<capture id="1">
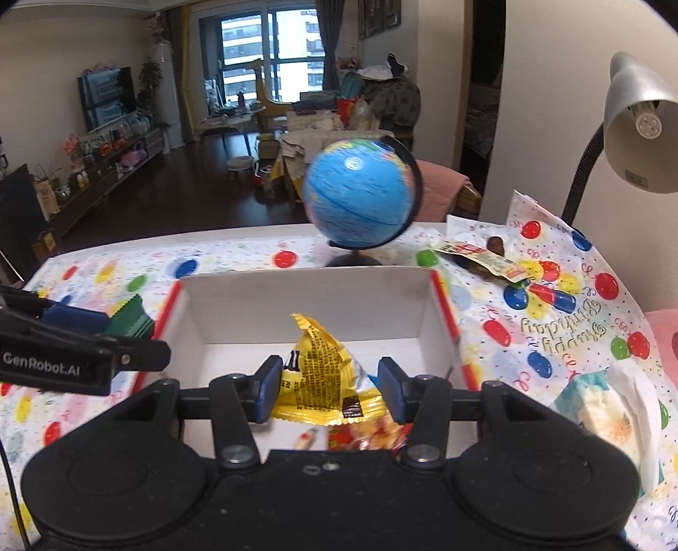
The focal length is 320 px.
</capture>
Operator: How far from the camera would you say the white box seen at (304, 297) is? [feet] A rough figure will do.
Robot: Depth: 1 ft.
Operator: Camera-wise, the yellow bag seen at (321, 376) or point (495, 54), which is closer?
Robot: It looks like the yellow bag seen at (321, 376) is nearer.
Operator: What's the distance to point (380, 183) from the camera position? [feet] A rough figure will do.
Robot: 1 ft.
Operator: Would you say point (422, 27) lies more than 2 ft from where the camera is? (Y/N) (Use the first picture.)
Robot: Y
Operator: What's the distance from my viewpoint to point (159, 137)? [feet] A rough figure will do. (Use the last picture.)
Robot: 12 ft from the camera.
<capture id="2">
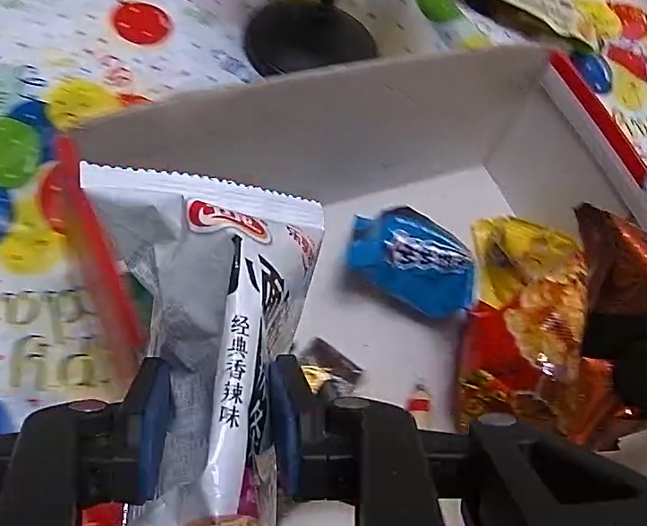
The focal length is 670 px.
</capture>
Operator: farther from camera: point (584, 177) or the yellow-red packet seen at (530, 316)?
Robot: Point (584, 177) is deeper.
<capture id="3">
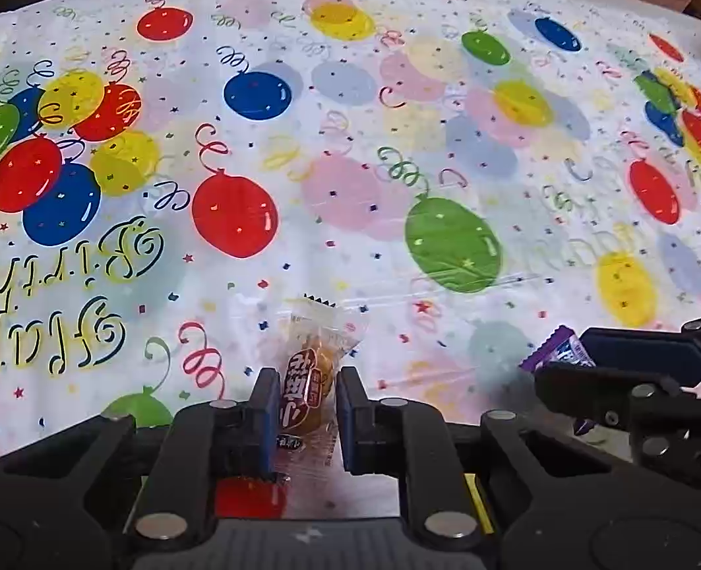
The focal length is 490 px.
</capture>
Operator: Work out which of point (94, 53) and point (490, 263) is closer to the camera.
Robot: It looks like point (490, 263) is nearer.
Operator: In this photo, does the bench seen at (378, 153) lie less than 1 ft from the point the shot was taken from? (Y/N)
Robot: Y
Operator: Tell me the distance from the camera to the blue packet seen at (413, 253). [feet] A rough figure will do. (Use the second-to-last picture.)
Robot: Depth: 1 ft.
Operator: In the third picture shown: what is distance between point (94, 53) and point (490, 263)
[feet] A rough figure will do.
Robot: The distance is about 1 ft.
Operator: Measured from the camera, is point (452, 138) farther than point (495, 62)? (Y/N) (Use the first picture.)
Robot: N
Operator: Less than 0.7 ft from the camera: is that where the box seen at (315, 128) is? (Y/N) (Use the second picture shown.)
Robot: N
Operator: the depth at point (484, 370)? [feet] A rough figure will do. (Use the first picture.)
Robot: I'd estimate 1 ft.
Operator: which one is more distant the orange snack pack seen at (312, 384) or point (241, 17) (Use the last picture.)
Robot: Point (241, 17), it's more distant.
